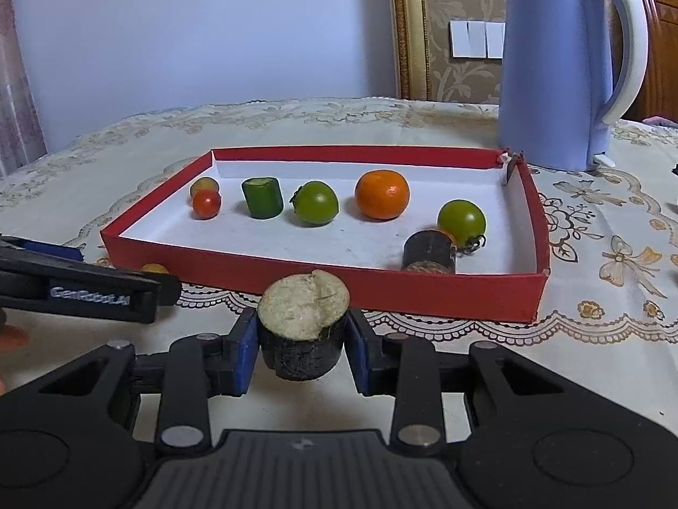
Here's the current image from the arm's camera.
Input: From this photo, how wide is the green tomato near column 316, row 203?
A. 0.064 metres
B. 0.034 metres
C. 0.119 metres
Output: B
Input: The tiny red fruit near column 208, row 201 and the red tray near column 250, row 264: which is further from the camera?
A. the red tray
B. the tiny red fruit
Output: B
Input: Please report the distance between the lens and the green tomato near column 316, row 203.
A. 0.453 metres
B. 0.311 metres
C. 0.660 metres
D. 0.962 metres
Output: B
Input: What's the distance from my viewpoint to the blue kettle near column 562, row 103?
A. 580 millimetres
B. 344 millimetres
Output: B
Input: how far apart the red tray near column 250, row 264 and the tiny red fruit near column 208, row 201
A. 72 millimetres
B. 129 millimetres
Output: B
